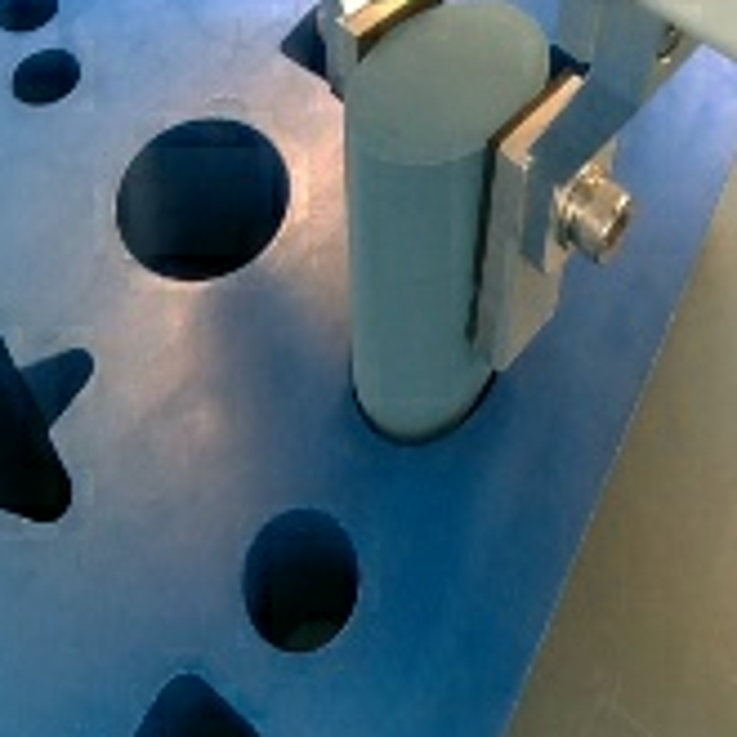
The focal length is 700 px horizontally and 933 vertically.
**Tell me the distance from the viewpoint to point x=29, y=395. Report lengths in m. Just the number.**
0.163

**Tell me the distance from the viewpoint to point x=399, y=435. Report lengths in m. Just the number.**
0.150

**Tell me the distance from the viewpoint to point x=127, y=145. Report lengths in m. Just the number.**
0.188

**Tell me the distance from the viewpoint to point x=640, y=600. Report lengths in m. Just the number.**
0.187

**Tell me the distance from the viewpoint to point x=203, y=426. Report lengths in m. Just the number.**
0.152

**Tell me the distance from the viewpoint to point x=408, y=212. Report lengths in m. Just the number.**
0.116

